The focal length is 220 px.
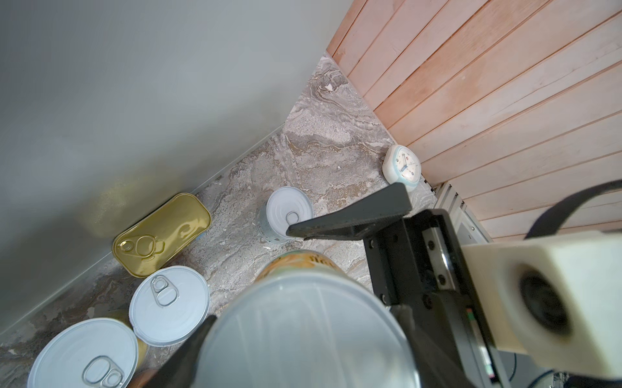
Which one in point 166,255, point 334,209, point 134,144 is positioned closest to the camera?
point 134,144

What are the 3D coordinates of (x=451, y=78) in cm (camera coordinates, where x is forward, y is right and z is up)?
(48.8, 33.1, 25.5)

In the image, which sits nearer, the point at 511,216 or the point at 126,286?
the point at 126,286

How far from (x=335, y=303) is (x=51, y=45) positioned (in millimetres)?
128

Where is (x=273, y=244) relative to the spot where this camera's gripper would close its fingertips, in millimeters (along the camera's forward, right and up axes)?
(267, -50, -18)

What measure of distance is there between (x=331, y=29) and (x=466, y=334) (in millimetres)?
279

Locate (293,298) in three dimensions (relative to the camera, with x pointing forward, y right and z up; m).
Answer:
(0.073, -0.003, -0.031)

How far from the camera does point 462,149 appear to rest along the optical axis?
0.556 m

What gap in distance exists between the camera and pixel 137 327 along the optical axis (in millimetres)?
217

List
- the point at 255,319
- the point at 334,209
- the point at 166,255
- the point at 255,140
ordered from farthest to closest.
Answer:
the point at 334,209 > the point at 255,140 > the point at 166,255 > the point at 255,319

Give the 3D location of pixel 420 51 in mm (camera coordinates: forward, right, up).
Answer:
(496, 266, 316)

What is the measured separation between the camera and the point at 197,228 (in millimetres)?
275

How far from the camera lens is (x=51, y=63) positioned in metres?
0.079

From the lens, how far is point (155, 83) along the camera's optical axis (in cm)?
12.0

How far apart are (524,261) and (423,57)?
563 millimetres

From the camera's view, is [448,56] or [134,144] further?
[448,56]

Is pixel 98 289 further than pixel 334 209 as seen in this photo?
No

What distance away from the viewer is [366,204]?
0.139 m

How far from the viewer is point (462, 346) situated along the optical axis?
11.3 cm

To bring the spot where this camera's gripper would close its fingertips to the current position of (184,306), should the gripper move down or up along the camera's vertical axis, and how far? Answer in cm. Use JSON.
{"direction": "down", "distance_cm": 5.9}

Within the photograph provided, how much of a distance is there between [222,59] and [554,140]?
2.089 feet

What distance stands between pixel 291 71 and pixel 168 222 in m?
0.222

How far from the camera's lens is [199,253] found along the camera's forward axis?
0.312 metres

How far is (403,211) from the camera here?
0.136 metres

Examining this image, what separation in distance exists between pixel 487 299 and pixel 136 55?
21.3cm

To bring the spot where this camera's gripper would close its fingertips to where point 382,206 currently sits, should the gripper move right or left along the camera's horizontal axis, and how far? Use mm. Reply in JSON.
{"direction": "right", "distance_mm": 50}

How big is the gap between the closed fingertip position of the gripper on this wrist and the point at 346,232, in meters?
0.087
